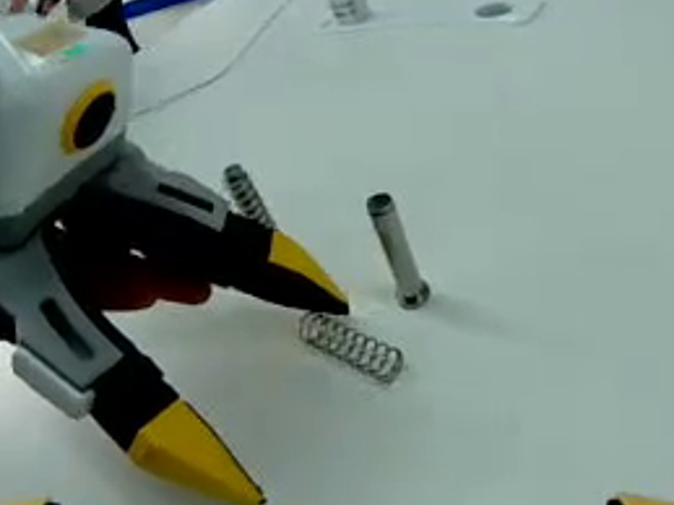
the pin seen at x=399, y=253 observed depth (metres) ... 0.232
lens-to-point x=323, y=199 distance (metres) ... 0.339
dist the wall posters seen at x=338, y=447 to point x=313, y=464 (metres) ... wall posters not found
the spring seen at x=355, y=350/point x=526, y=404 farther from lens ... spring seen at x=355, y=350
